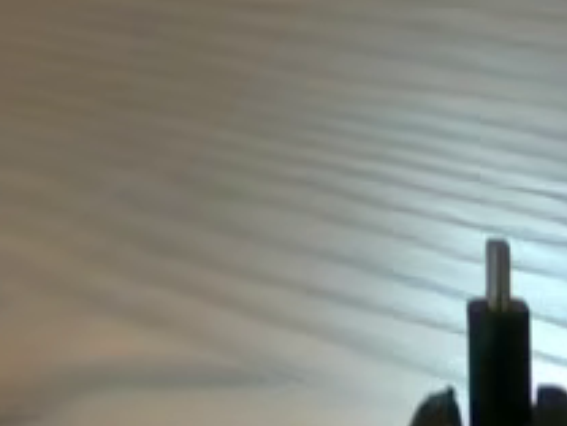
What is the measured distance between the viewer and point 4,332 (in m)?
0.243

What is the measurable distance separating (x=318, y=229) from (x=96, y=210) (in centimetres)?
5.7

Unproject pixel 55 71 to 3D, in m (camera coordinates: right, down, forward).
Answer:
(-0.048, -0.031, 0.205)

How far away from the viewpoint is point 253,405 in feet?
0.683

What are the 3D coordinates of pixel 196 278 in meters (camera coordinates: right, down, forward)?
(-0.018, 0.014, 0.204)

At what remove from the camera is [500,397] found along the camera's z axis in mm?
90

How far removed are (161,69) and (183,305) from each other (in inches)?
2.12

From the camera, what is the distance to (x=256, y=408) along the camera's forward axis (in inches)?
8.19

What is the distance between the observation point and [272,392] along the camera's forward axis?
0.668 ft

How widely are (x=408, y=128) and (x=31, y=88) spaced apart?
0.092 meters

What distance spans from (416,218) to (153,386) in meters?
0.086

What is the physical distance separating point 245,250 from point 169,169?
0.079 ft

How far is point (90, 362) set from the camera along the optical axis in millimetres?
230

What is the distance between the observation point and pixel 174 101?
0.626 feet

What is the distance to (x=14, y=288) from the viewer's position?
23.6 cm

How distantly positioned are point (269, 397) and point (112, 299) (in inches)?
1.74

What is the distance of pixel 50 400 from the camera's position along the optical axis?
0.796ft

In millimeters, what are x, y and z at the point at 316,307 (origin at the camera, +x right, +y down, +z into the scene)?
(8, 20, 190)
